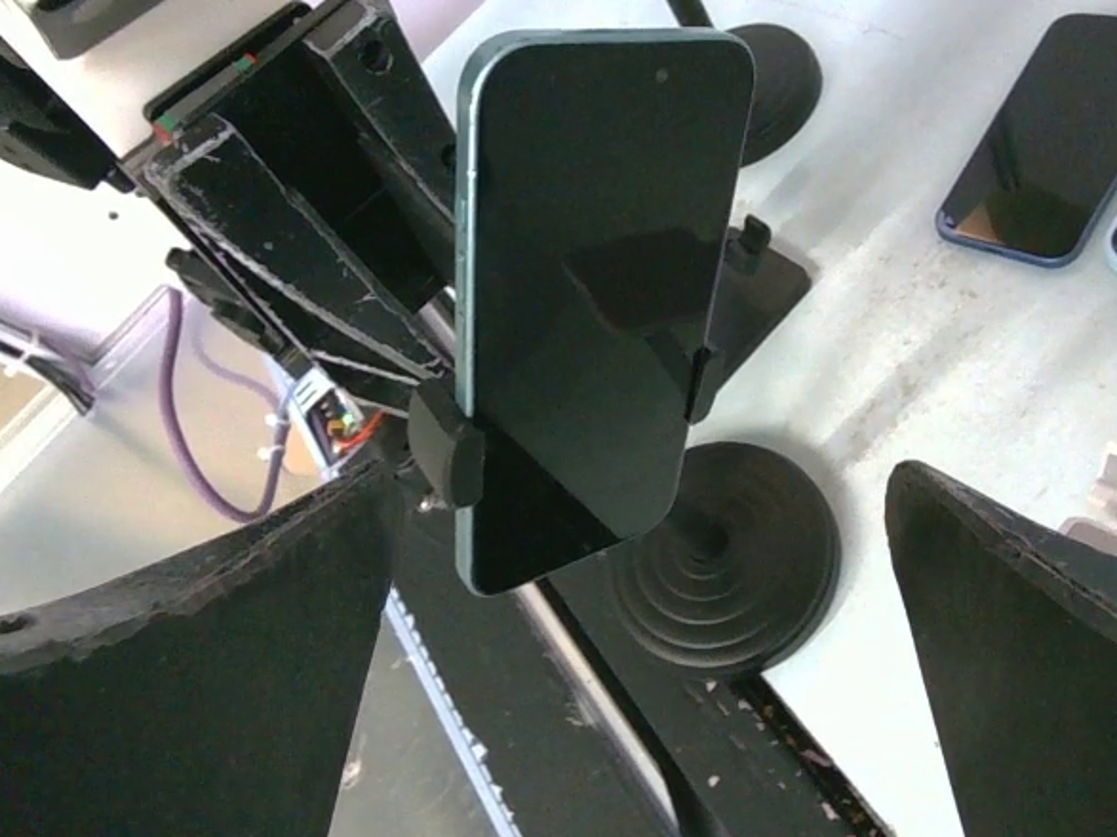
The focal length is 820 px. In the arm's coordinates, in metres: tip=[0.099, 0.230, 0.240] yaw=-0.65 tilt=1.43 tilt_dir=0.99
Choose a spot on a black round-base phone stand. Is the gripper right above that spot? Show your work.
Black round-base phone stand: at (724, 579)
Spot straight below the gripper: (910, 685)
Gap right in the picture: about -0.074 m
Gap up in the picture: about 0.052 m
Picture right, in the arm's axes = (cos(yaw), sin(yaw)) = (cos(-0.65), sin(-0.65)) = (0.796, -0.605)
Picture up, in the arm's axes = (-sin(yaw), cos(yaw)) = (0.605, 0.796)
Move = gap right * picture right + gap up * picture up = -0.074 * (0.796, -0.605) + 0.052 * (0.605, 0.796) = (-0.027, 0.086) m
New position = tip + move = (0.099, 0.230) + (-0.027, 0.086) = (0.072, 0.316) m
Distance to move = sqrt((-0.027)^2 + 0.086^2) = 0.090 m
Lined up (within 0.02 m)? 0.090 >= 0.02, so no
